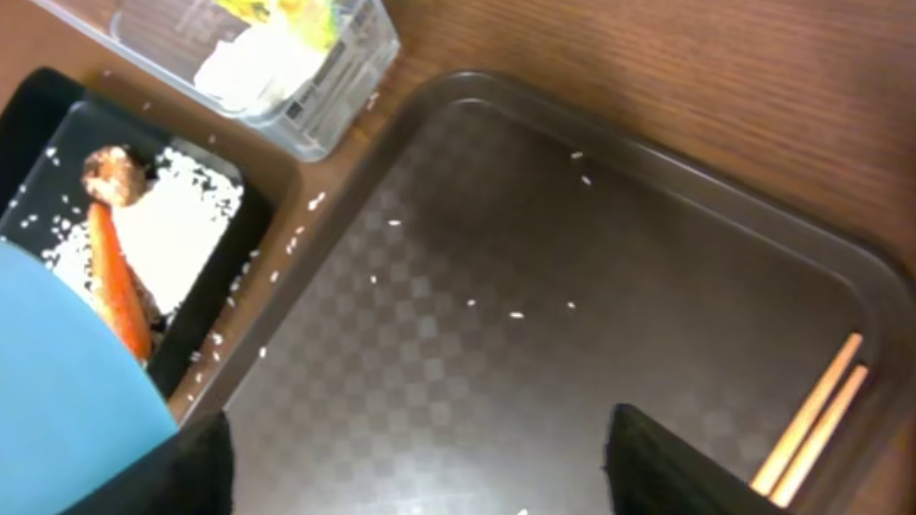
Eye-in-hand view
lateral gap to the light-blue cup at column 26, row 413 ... 0.051 metres left
